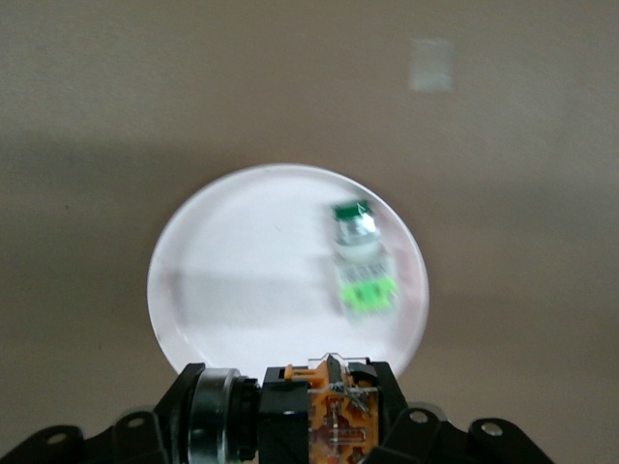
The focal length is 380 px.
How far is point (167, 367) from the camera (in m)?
0.28
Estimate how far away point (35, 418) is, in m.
0.29
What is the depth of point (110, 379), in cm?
28.0
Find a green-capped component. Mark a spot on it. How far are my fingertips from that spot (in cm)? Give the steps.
Where the fingertips would meet: pixel (289, 377), depth ≈ 16.4 cm
Green-capped component: pixel (346, 212), depth ≈ 22.9 cm
Ahead = object depth − fingertip depth = 22.9 − 16.4 = 6.5 cm
Right of the fingertips ≈ 3.1 cm
Down from the fingertips ≈ -7.7 cm
Distance = √(ahead² + right² + down²) = √(6.5² + 3.1² + (-7.7)²) = 10.5 cm
